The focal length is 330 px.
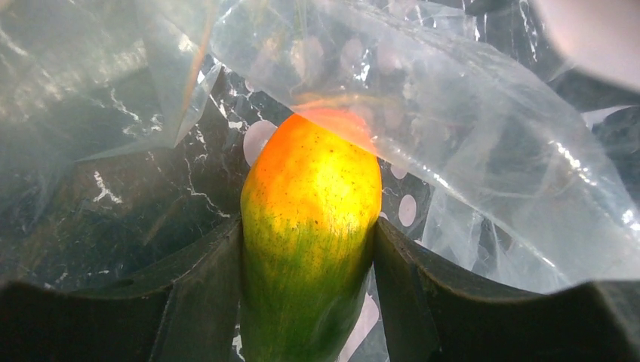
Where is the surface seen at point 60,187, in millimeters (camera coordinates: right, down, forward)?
(-104, 1, 132)

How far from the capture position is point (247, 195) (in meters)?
0.12

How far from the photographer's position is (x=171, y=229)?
159 millimetres

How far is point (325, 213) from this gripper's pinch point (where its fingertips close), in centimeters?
3.7

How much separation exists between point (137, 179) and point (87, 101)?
38 millimetres

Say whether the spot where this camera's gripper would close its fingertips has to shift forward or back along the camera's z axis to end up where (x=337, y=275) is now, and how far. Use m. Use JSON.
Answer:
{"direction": "back", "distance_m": 0.033}

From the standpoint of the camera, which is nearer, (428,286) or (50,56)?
(428,286)

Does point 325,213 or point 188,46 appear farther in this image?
point 188,46

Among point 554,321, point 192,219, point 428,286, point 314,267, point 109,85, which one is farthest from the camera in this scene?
point 192,219

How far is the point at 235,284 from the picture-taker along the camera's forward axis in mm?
120

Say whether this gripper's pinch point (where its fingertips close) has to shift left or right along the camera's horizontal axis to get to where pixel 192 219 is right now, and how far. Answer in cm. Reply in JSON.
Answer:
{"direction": "left", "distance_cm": 5.9}

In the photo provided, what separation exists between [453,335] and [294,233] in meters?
0.06

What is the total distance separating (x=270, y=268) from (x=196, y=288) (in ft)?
0.12

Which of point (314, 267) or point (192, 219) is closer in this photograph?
point (314, 267)

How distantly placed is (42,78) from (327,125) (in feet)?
0.37

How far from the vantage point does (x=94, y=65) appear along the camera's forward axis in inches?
5.38

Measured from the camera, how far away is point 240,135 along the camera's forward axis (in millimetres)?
178

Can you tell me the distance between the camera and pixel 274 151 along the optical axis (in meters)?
0.12

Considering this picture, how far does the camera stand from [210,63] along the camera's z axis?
0.545ft

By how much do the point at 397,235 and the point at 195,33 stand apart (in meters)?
0.14

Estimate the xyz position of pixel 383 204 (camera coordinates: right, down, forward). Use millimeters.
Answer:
(53, 15, 252)

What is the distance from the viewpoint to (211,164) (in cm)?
16.9

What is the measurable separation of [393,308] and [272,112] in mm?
128

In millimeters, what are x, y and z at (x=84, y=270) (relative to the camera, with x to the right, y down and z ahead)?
(-99, 37, 138)

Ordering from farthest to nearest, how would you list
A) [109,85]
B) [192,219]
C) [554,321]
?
[192,219], [109,85], [554,321]

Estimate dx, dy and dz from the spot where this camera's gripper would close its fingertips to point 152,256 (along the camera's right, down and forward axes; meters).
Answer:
(-0.075, 0.017, 0.005)

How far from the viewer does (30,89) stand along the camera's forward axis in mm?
124
